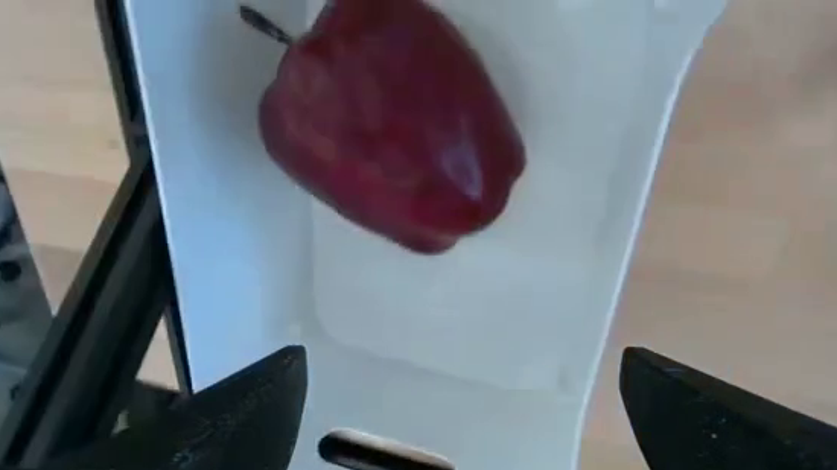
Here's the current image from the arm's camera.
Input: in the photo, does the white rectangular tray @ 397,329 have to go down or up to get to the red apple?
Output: up
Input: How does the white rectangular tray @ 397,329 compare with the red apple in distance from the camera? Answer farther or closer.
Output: farther
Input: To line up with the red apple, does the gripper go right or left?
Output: left
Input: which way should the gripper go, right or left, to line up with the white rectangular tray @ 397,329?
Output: left
